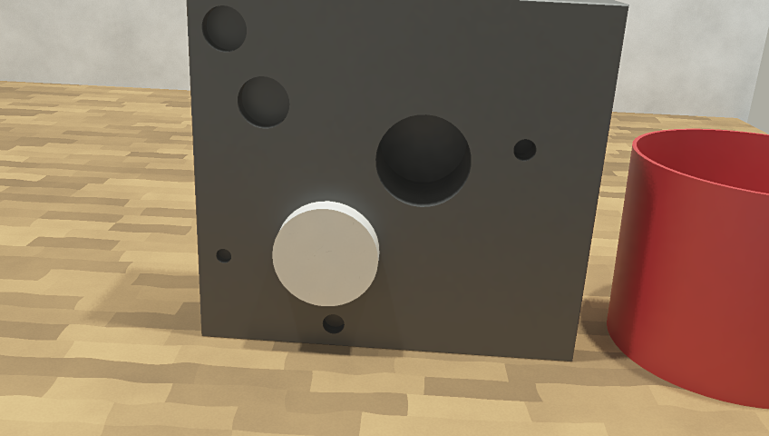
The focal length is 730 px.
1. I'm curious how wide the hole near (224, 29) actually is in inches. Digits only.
0.7
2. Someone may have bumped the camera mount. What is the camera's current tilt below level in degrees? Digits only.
21
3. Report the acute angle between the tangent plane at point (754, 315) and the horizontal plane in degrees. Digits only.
89
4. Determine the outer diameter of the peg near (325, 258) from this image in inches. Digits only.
1.7
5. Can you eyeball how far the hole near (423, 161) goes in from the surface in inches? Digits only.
1.3
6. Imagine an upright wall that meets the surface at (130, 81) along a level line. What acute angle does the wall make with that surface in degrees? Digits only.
0
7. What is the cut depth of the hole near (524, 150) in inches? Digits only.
0.4
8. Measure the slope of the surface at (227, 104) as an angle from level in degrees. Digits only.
90
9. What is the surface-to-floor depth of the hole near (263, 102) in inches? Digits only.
0.3
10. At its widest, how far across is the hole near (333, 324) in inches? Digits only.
0.4
